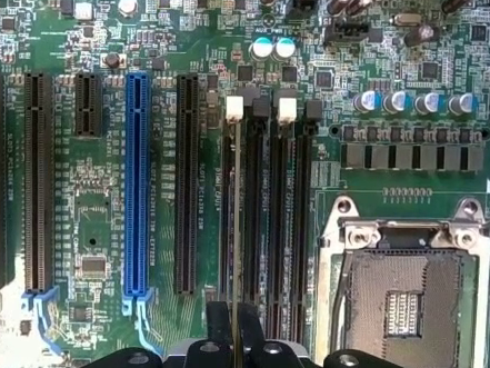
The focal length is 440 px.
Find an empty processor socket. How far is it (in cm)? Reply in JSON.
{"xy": [405, 305], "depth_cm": 18.9}
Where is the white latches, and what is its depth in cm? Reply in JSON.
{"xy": [233, 109], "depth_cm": 16.7}
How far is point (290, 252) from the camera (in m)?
0.187
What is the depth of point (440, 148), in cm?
18.2
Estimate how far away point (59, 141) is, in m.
0.185
